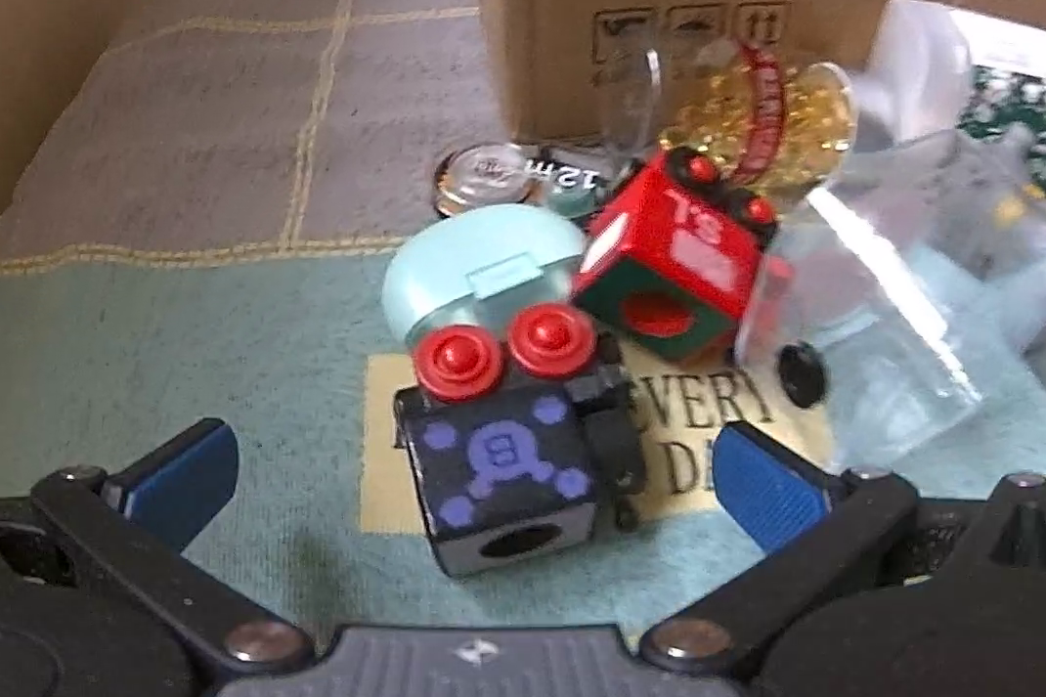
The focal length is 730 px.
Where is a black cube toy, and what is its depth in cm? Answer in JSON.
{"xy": [520, 442], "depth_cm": 14.4}
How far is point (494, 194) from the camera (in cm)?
22.2
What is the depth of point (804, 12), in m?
0.22
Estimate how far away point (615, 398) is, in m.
0.15
